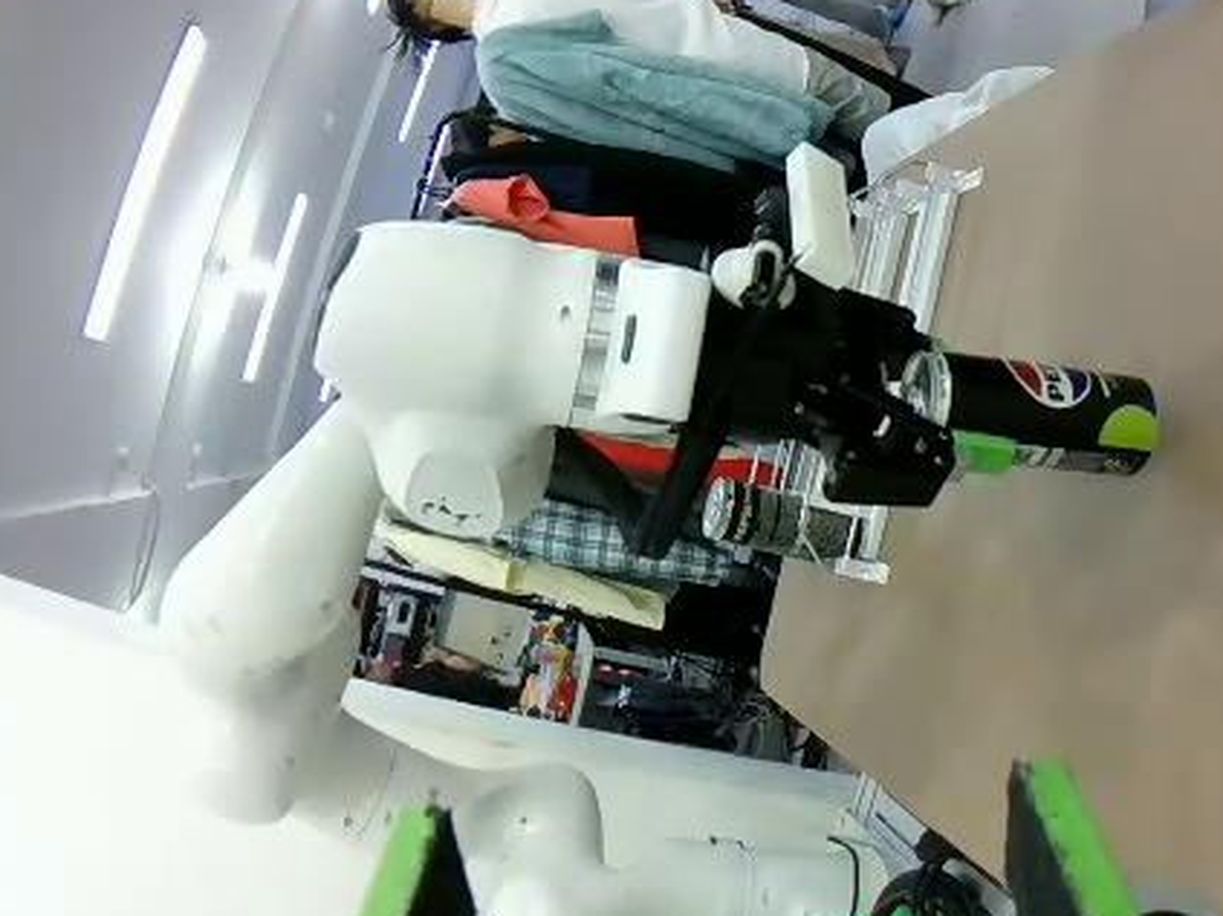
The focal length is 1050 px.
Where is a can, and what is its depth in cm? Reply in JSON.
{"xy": [1019, 411], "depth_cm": 53.3}
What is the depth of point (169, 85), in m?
3.074
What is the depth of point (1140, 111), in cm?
66.1
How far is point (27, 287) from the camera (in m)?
2.582
